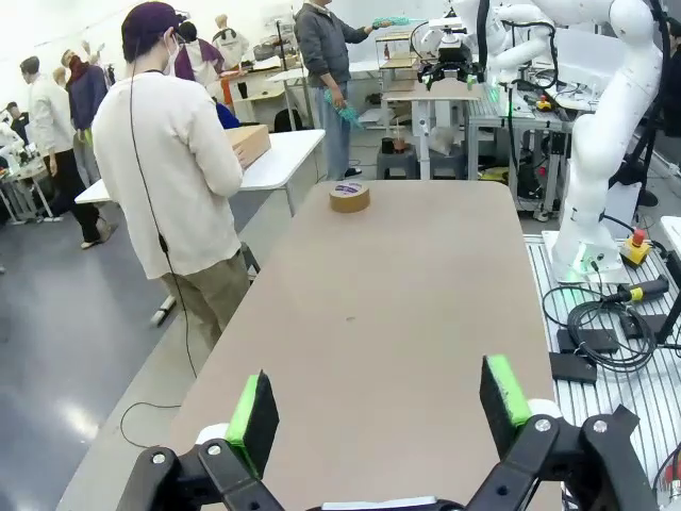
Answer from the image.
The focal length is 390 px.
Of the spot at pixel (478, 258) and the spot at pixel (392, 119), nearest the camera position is the spot at pixel (478, 258).
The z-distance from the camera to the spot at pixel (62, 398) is 167 centimeters.
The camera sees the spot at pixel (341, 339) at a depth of 67 centimeters.
